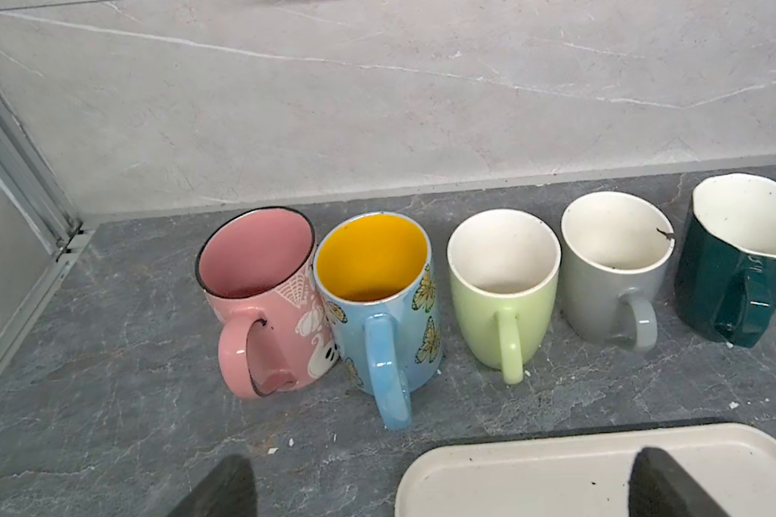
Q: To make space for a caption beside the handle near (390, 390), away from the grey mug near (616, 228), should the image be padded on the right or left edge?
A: Left
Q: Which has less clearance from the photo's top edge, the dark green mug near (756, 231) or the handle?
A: The dark green mug
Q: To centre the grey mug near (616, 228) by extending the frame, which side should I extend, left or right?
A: Right
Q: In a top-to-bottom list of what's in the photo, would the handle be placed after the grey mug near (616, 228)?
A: Yes
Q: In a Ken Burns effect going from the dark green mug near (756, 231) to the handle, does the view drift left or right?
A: Left
